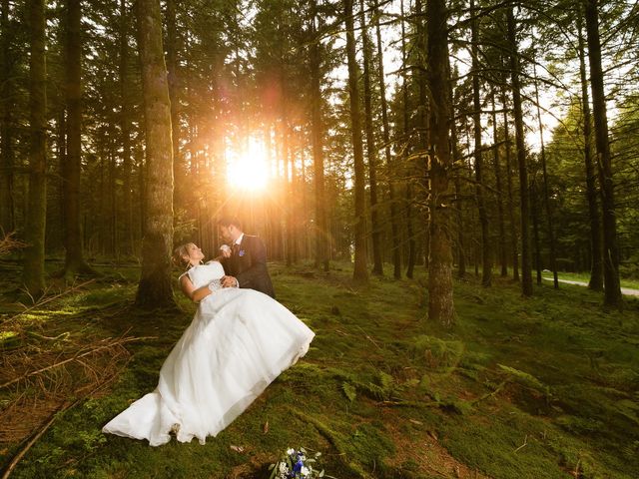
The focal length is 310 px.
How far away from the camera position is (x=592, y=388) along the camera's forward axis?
16.8 feet

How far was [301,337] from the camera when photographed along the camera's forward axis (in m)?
4.04

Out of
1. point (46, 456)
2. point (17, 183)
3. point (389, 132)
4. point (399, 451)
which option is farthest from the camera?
point (17, 183)

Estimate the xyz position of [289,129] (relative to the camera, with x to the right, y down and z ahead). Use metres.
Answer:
(-2.20, -7.98, 22.39)

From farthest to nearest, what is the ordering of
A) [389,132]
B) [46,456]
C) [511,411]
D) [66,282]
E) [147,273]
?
[389,132] → [66,282] → [147,273] → [511,411] → [46,456]

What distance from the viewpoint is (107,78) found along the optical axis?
724 inches

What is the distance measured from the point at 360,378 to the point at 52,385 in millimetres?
4005

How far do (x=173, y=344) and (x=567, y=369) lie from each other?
7.41 meters

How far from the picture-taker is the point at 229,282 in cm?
402

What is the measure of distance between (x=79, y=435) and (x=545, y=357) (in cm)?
803

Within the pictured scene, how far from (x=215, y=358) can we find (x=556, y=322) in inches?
408

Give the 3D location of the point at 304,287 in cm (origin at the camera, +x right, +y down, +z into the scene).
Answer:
(-62, 194, 1240)

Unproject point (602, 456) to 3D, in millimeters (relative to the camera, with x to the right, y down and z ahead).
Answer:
(3305, 2535, 3613)

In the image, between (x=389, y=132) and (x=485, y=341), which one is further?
(x=389, y=132)

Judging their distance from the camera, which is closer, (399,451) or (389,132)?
(399,451)

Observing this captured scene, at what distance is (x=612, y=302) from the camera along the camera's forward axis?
1151cm

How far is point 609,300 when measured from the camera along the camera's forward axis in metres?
11.6

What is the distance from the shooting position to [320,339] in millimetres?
6176

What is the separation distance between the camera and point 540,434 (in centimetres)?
391

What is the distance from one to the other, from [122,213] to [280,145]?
15.8 m

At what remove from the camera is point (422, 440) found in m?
3.62

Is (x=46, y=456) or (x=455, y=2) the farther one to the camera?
(x=455, y=2)

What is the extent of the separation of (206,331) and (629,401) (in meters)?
6.31
